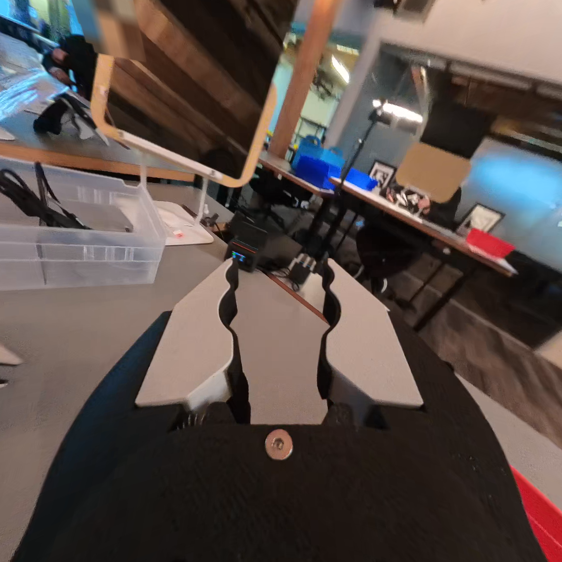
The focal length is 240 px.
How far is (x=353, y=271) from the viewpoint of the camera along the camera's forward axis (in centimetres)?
260.4

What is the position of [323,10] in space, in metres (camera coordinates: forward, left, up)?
(2.215, -0.400, 2.540)

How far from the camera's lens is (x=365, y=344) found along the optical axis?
0.08 metres

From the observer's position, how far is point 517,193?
2756mm

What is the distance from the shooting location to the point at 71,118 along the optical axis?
67.8 cm

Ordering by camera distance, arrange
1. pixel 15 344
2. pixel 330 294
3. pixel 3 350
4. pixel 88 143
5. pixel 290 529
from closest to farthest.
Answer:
1. pixel 290 529
2. pixel 330 294
3. pixel 3 350
4. pixel 15 344
5. pixel 88 143

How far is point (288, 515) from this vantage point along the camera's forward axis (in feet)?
0.14

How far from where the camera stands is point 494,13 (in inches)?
97.50

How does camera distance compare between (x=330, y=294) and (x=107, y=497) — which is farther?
(x=330, y=294)

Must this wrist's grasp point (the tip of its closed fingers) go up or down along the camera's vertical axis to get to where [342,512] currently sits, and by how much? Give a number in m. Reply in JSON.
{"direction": "down", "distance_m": 0.054}

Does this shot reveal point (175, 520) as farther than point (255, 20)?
No

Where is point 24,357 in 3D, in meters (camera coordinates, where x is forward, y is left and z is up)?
(0.250, 0.272, -0.081)

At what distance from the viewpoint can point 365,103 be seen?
3423mm

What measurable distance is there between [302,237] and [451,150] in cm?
137.2

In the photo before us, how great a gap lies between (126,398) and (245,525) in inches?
1.71

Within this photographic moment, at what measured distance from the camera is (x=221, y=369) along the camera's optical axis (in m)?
0.07

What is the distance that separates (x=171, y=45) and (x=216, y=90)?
105 mm

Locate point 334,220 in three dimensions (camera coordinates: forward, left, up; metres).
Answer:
(2.090, -0.473, 0.533)

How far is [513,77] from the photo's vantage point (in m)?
2.55

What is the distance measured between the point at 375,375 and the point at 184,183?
97.1 centimetres

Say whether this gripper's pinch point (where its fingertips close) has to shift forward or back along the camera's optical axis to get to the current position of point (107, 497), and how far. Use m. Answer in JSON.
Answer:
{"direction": "back", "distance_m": 0.110}

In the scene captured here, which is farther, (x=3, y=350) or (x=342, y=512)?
(x=3, y=350)

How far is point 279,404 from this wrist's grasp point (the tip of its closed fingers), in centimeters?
24.4

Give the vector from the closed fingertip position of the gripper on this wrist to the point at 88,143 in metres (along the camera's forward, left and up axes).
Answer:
(0.538, 0.565, 0.388)

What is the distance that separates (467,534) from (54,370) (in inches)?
13.67

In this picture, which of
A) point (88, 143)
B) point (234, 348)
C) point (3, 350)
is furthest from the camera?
point (88, 143)

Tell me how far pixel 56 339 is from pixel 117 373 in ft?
0.98
